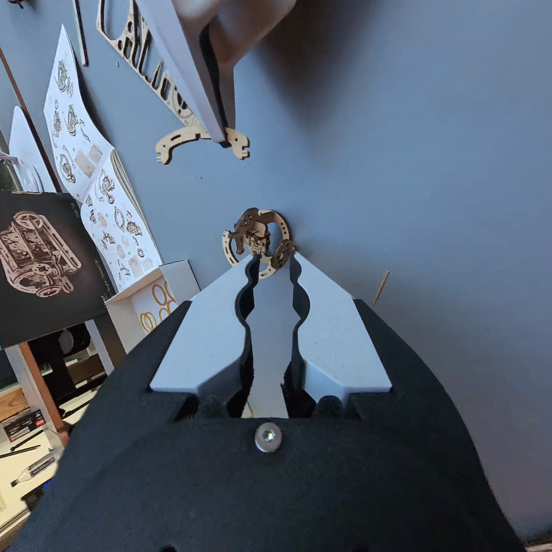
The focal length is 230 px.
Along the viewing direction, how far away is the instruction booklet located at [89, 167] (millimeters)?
From the viewpoint of this photo, the instruction booklet located at [89, 167] is 299 millimeters away.
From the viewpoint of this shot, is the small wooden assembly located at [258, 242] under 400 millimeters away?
yes
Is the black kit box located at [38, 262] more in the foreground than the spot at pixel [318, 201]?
no
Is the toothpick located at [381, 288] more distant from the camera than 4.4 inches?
yes
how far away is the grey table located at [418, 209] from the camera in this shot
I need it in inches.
The grey table located at [418, 209] has a depth from the camera of 5.0 inches.
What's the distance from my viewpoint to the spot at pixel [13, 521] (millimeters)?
Looking through the camera, the spot at pixel [13, 521] is about 2569 millimeters away.
